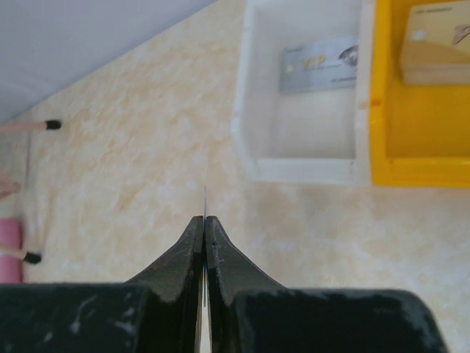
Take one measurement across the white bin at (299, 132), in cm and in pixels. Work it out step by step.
True span ≈ 11.8 cm
Opposite edges: (236, 89), (369, 92)
Span in pixels = sqrt((369 - 236)^2 + (92 - 89)^2) = 133 px
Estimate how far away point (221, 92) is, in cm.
41.7
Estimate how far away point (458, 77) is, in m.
0.265
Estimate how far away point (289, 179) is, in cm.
31.2
